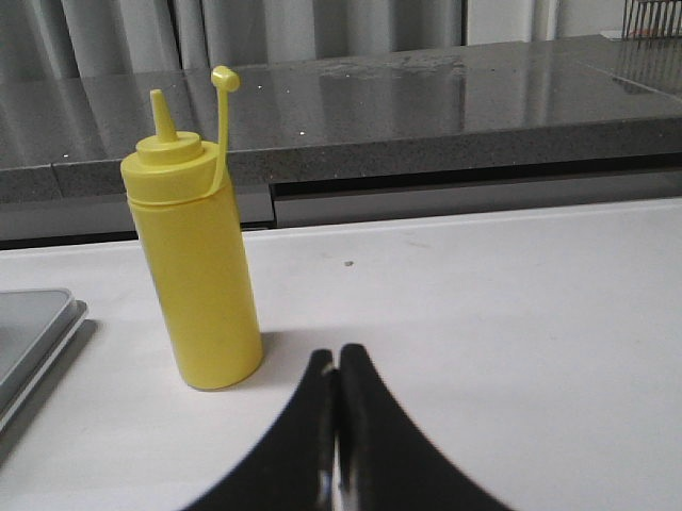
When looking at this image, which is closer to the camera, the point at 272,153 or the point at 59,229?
the point at 272,153

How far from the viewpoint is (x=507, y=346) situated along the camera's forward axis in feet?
1.278

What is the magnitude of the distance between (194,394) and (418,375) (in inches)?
6.26

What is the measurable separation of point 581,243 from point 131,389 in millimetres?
420

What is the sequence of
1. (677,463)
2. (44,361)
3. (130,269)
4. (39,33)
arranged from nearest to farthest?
(677,463), (44,361), (130,269), (39,33)

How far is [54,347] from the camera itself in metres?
0.397

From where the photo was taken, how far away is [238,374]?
1.230 feet

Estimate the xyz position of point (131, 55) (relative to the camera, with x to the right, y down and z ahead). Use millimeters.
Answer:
(-430, -391, 1104)

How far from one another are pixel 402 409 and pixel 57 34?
1237 millimetres

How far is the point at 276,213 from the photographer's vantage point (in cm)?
60.2

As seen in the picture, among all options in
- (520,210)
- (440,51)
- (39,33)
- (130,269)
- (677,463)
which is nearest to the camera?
(677,463)

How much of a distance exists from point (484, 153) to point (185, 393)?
375 millimetres

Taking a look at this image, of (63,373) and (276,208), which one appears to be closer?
(63,373)

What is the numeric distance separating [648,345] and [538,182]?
0.248 meters

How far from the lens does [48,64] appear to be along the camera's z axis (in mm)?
1119

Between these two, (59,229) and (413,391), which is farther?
(59,229)

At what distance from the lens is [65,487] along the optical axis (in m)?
0.313

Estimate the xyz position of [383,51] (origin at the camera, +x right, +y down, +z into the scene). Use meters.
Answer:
(0.095, -0.400, 1.100)

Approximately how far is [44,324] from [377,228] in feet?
1.082

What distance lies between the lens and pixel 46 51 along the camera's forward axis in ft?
3.616

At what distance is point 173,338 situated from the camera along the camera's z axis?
0.362 meters

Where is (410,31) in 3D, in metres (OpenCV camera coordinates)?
(0.154, -0.445, 1.107)

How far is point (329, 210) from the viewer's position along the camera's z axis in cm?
59.8
